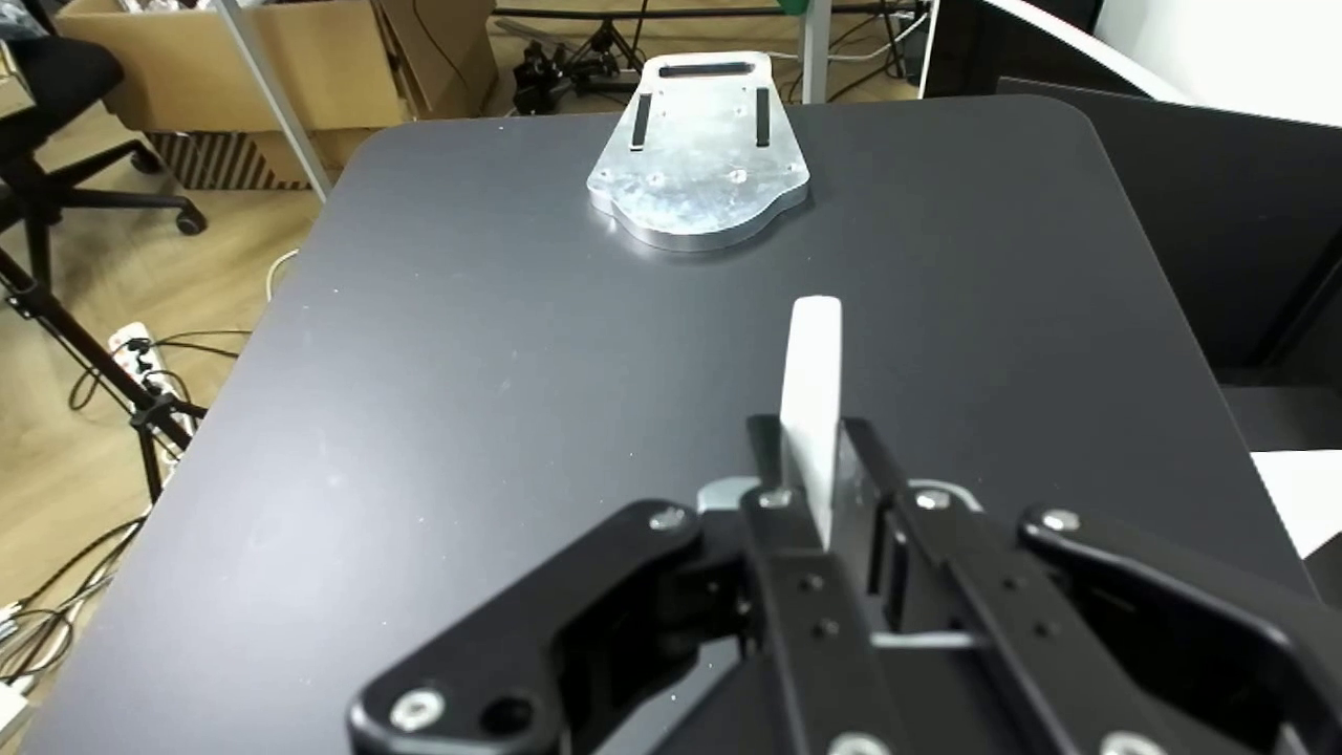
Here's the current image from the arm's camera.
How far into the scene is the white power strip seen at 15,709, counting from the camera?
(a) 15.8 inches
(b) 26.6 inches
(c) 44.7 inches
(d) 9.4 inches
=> (c) 44.7 inches
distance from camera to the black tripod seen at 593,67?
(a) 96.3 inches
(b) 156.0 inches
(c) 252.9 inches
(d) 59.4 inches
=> (a) 96.3 inches
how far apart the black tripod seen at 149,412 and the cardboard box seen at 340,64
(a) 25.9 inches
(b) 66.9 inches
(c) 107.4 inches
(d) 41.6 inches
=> (d) 41.6 inches
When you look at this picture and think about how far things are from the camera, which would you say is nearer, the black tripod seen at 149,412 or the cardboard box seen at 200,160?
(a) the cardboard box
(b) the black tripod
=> (b) the black tripod
